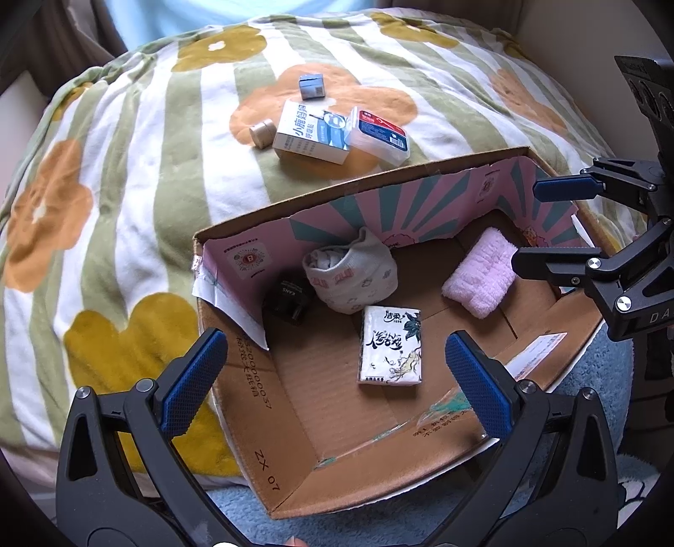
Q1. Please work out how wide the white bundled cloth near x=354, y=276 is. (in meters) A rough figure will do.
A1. 0.07 meters

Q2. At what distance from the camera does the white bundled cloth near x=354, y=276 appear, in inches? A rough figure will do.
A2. 7 inches

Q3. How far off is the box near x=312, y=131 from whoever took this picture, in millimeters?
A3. 265 millimeters

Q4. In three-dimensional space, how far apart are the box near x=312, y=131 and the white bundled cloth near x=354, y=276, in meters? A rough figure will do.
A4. 0.18 meters

